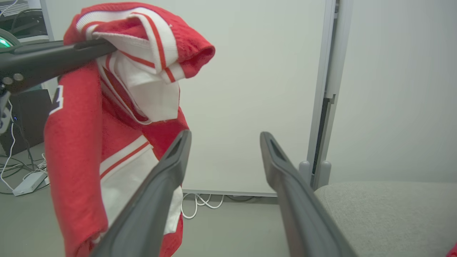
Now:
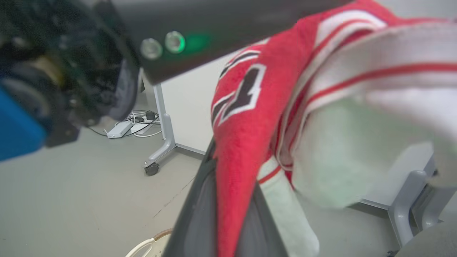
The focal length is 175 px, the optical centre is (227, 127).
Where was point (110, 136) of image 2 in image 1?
[17, 193]
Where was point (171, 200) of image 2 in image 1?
hidden
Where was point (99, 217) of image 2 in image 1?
out of view
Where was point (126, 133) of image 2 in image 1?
[39, 186]
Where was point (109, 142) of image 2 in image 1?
[17, 201]
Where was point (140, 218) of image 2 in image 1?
out of view
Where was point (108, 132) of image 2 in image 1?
[14, 189]
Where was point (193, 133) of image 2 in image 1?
hidden
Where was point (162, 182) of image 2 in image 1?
hidden
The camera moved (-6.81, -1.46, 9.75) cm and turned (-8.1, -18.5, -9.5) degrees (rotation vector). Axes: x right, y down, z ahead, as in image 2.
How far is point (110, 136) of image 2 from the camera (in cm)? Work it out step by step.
Same point in image 1: (17, 193)
Lens distortion: too large to triangulate
Estimated depth ≈ 113.4 cm
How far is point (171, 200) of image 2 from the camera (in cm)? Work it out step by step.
Same point in image 1: hidden, so can't triangulate
Estimated depth ≈ 69.8 cm
